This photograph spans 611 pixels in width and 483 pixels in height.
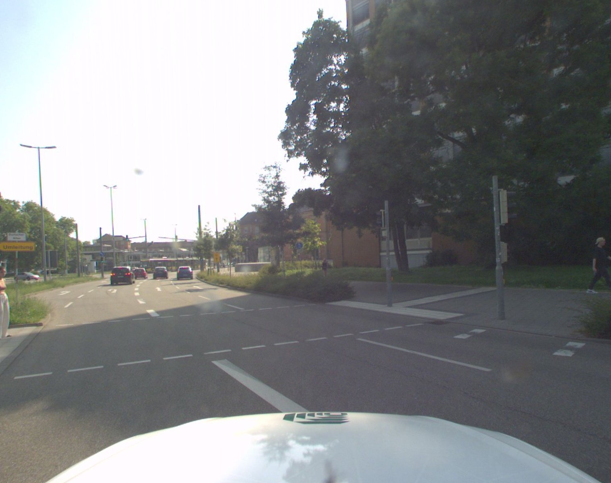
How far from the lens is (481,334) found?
26.0 feet

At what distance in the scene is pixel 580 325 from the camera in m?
7.63

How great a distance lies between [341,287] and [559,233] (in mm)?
14563

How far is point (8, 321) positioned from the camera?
914 centimetres

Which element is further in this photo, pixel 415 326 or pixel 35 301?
pixel 35 301

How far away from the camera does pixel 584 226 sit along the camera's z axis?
69.1 feet

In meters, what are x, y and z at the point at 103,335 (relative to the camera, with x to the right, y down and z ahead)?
(-4.75, 2.18, 9.17)

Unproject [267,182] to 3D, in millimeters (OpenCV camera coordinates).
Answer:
(-1959, -3058, 20907)

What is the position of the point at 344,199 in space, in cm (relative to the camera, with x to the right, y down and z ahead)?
(197, -207, 1973)

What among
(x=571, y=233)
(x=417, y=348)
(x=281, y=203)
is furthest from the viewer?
(x=571, y=233)

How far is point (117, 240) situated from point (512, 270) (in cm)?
5210

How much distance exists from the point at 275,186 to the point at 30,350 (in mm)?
14722

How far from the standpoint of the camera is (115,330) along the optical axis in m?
9.92

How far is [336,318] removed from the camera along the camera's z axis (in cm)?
1106

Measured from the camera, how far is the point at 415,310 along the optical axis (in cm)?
1180

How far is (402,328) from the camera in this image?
8.98 metres

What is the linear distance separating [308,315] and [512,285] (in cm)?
901

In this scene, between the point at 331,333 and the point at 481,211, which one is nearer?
the point at 331,333

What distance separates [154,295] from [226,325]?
14.2 metres

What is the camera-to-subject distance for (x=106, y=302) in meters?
18.4

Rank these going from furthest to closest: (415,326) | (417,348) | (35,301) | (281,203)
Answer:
(281,203) > (35,301) > (415,326) > (417,348)

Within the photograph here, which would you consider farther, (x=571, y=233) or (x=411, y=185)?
(x=571, y=233)

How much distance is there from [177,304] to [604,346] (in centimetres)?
1445
